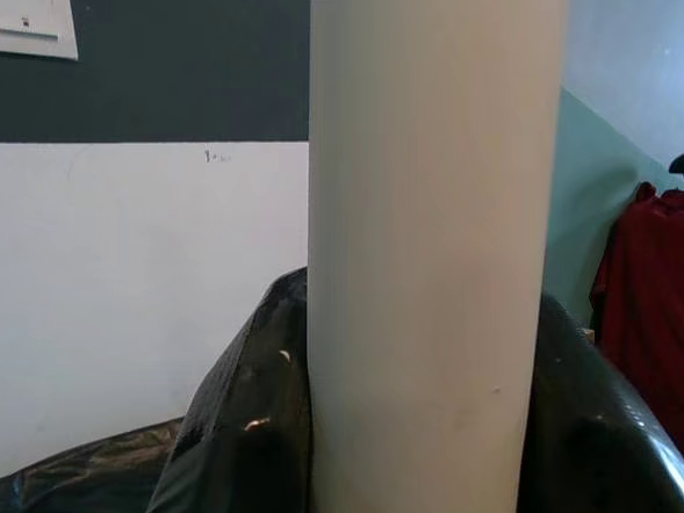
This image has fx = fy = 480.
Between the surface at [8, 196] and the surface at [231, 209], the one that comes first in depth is the surface at [8, 196].
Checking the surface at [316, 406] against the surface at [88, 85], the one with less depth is the surface at [316, 406].
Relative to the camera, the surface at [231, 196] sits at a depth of 63.7 centimetres.
